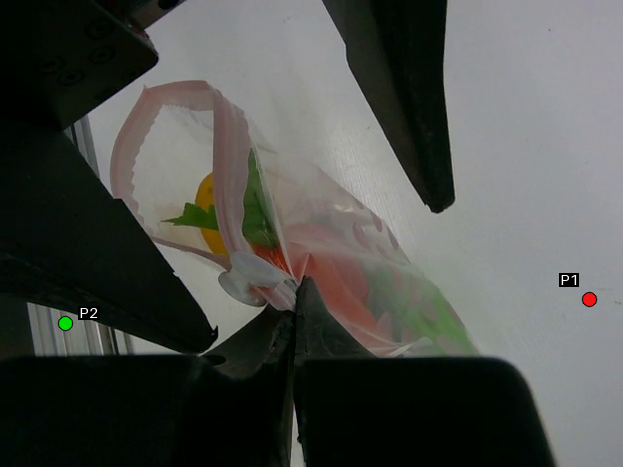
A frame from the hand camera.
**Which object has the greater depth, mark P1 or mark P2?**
mark P2

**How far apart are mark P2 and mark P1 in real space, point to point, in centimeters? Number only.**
57.7

